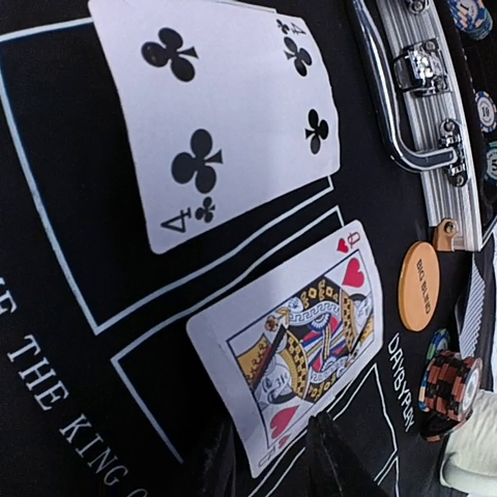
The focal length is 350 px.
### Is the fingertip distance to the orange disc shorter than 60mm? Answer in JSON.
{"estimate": false}

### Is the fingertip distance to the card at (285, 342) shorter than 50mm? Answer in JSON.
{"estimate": true}

